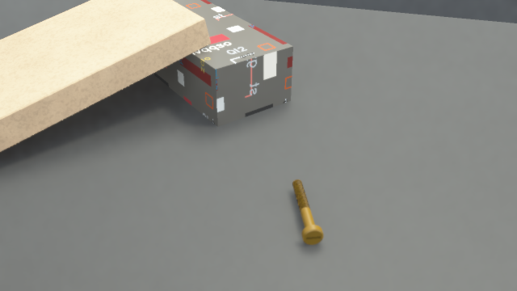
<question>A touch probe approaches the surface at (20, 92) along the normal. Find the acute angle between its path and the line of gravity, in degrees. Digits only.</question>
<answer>12</answer>
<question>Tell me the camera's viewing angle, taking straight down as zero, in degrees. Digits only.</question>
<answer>56</answer>
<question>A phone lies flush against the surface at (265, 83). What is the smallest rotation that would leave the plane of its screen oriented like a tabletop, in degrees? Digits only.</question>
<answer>90</answer>
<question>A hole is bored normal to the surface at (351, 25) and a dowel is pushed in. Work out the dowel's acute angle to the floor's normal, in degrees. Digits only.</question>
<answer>0</answer>
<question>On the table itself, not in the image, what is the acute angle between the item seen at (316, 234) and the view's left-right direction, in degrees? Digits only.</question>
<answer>83</answer>
